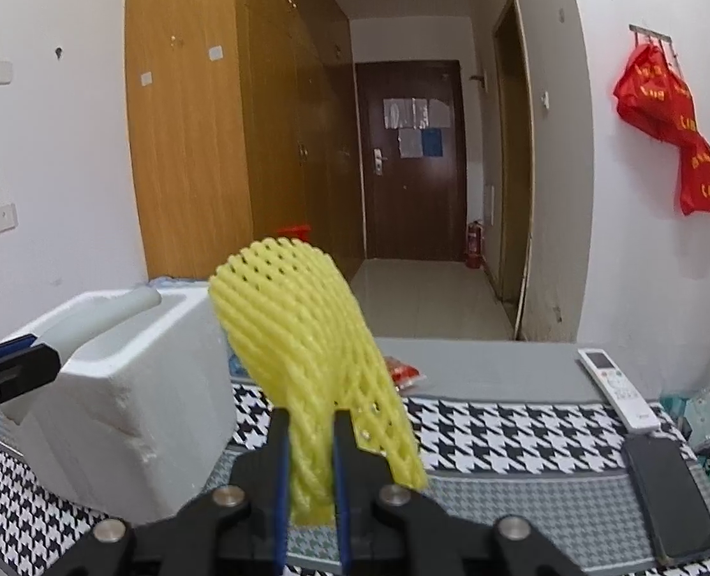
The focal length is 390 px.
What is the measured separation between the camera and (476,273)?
3483mm

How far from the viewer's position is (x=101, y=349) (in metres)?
0.360

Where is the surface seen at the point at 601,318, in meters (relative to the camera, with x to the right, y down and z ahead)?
(0.908, 0.090, 1.226)

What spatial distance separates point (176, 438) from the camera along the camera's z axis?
0.881ft

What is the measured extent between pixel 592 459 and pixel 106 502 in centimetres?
46.1

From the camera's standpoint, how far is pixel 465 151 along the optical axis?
353.9 centimetres

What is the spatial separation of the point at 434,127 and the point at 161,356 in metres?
3.761

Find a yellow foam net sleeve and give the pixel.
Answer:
(310, 351)

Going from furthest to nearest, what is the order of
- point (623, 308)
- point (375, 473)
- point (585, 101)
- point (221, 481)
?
1. point (623, 308)
2. point (585, 101)
3. point (221, 481)
4. point (375, 473)

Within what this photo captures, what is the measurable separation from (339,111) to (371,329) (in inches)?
68.35

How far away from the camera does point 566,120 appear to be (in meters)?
1.281

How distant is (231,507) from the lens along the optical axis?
66 millimetres

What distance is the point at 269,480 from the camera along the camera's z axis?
0.077m

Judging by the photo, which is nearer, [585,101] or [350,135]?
[585,101]

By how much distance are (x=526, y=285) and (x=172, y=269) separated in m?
1.835

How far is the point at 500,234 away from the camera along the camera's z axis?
2.782 metres

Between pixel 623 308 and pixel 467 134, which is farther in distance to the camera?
pixel 467 134

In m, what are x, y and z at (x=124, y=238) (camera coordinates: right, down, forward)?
(-0.992, -0.234, 1.485)
